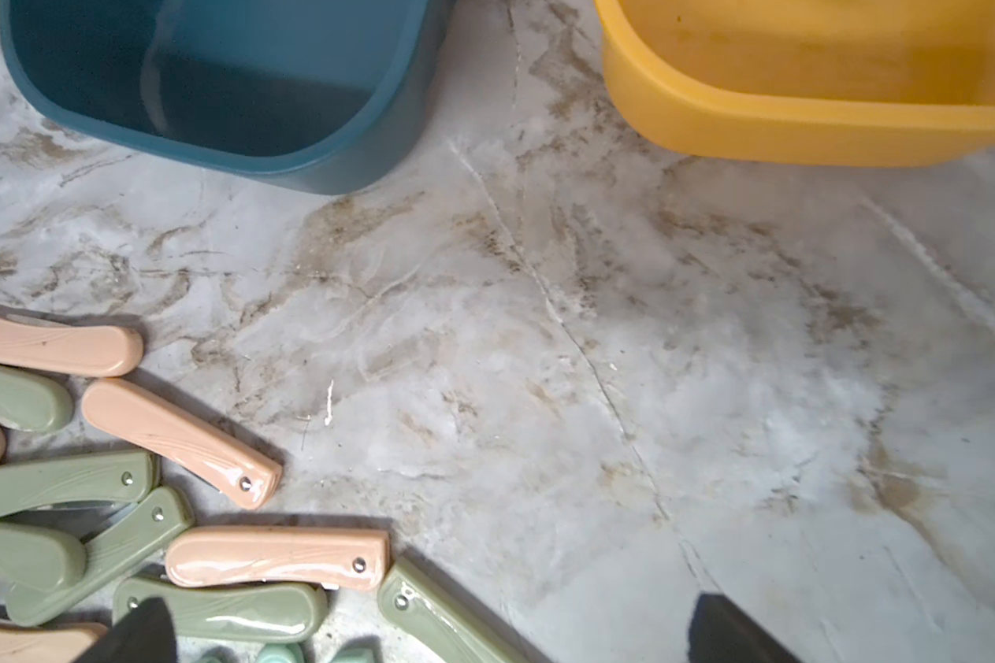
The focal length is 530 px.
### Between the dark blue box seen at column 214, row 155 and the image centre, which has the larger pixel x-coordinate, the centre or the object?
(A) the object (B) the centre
(B) the centre

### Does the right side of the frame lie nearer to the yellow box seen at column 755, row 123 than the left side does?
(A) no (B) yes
(B) yes

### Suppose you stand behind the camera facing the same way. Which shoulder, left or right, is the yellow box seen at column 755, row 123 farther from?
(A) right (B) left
(B) left

